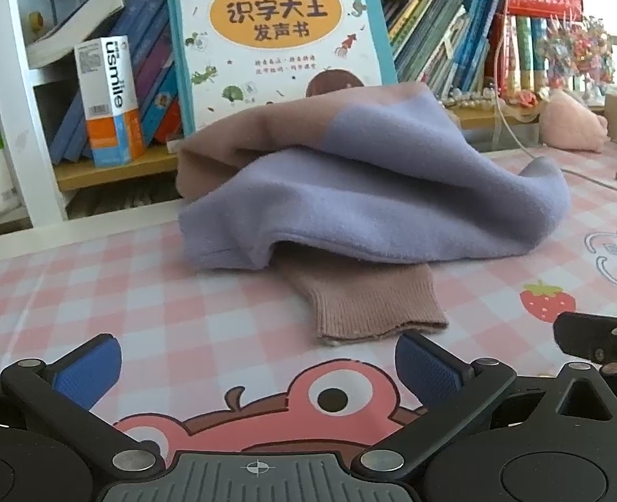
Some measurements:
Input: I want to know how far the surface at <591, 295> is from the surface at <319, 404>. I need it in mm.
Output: 188 mm
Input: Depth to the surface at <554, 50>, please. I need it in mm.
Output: 532 mm
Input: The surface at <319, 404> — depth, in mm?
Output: 184 mm
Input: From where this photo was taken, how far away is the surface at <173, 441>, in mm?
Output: 166 mm
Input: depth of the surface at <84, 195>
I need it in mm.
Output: 475 mm
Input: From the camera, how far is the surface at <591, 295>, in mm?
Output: 228 mm
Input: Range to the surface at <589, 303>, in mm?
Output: 221 mm
